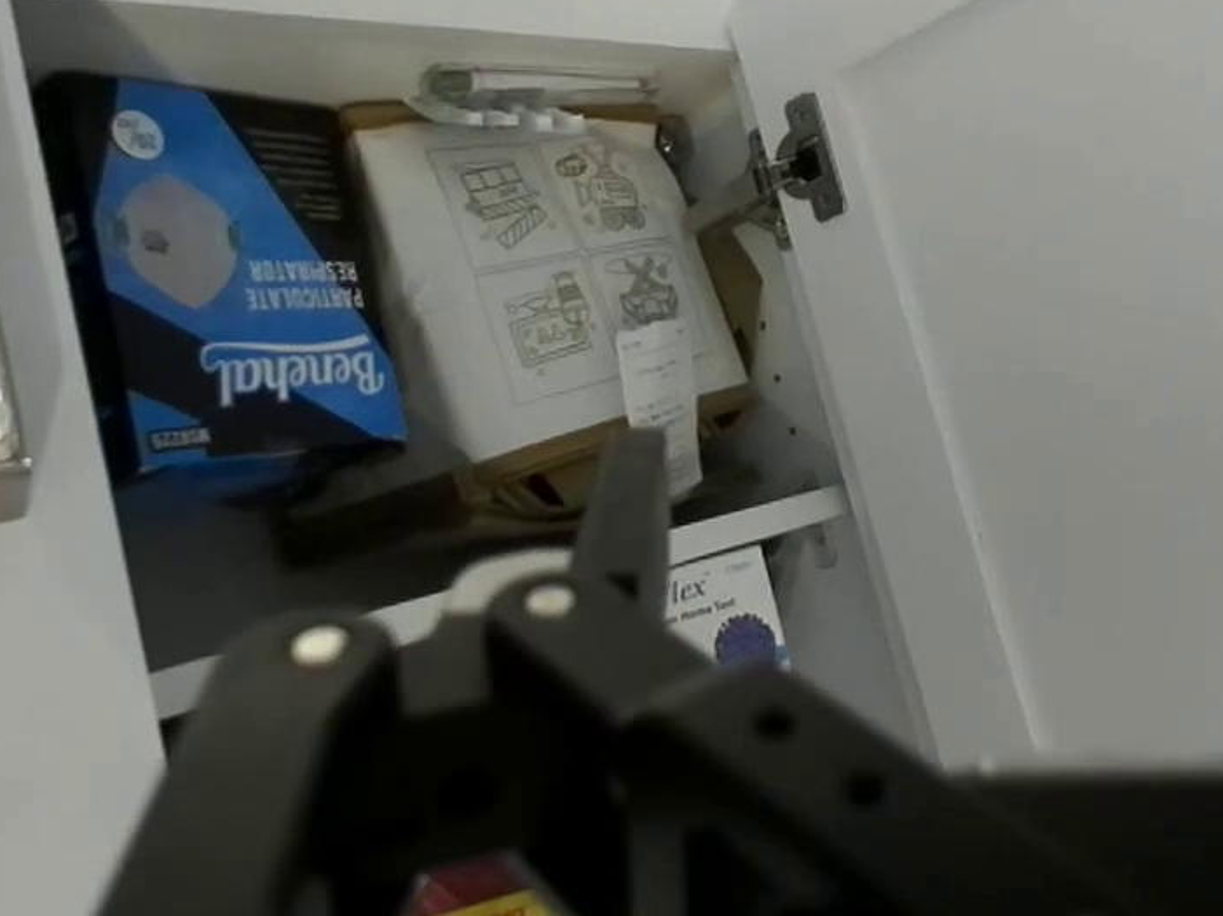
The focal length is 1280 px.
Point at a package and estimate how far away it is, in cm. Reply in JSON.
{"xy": [204, 192], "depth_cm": 54.6}
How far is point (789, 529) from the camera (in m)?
0.650
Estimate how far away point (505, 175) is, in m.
0.647
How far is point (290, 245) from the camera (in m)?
0.571
